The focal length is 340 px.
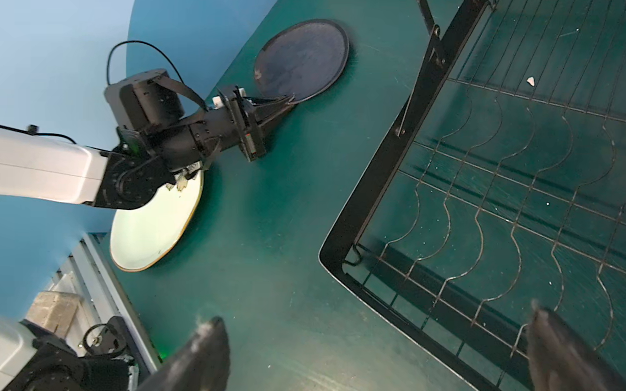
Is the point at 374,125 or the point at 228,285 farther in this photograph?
the point at 228,285

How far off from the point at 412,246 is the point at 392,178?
7.4cm

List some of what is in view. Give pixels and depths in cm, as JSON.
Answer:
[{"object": "navy plate", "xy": [302, 60], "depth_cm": 57.3}]

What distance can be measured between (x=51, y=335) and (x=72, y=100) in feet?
1.164

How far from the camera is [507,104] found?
0.350 m

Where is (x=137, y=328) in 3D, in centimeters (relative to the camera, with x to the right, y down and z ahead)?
(-24.1, 16.9, 56.4)

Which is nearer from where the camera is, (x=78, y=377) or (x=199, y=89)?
(x=78, y=377)

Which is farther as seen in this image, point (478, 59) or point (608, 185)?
point (478, 59)

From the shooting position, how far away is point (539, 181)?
30.9 centimetres

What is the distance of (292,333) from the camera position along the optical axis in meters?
0.420

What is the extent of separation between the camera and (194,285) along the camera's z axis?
53.4 centimetres

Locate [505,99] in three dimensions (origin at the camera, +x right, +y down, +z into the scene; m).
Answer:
(0.224, -0.104, 0.352)

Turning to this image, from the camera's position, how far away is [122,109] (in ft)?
1.403

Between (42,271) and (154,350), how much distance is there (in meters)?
0.334

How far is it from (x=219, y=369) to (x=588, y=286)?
30.6 cm

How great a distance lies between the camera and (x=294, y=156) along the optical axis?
1.676 feet

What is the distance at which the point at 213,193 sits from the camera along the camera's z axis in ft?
1.909

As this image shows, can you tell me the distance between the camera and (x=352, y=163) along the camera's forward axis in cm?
44.8
